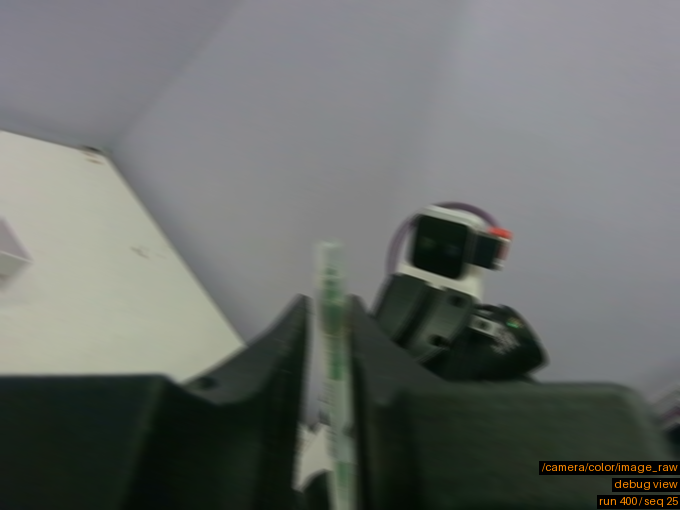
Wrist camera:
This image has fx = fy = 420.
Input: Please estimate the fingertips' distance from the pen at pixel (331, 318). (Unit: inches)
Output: 0.5in
